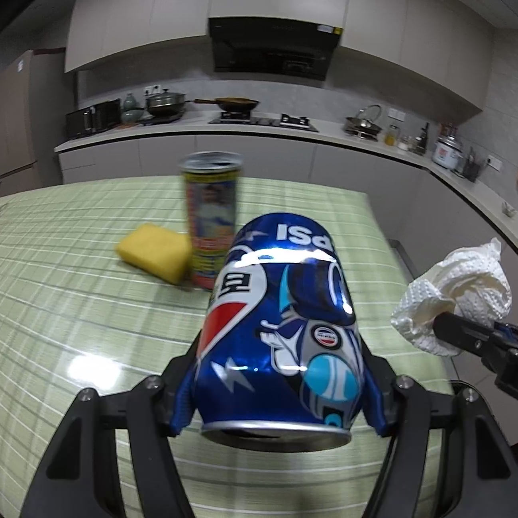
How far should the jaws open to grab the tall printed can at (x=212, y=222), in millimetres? 43 mm.
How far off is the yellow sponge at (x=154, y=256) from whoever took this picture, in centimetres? 23.6 cm.
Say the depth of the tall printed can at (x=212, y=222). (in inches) 7.7 in.
